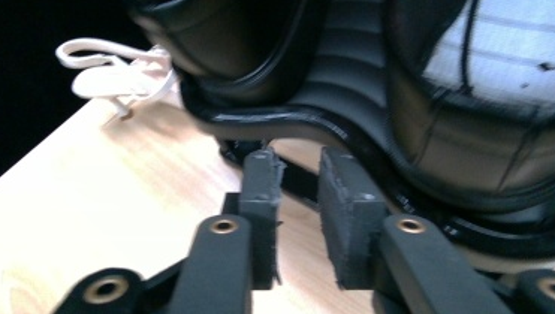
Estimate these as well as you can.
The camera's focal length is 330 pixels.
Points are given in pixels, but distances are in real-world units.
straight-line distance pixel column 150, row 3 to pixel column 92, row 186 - 28.9 centimeters
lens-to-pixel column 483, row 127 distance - 10.8 centimeters
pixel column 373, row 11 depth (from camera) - 20.6 centimeters
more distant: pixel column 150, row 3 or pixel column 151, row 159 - pixel column 151, row 159
